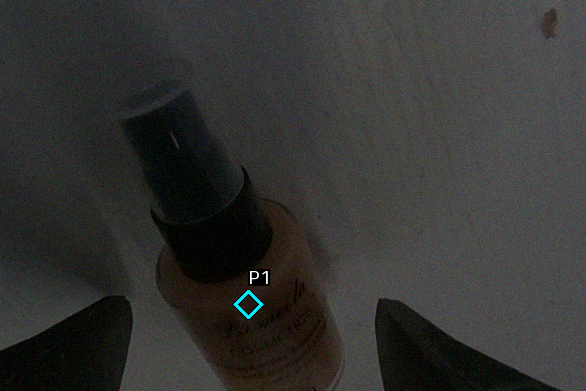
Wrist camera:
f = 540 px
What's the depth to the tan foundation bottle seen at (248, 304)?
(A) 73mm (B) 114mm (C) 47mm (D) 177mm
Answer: B
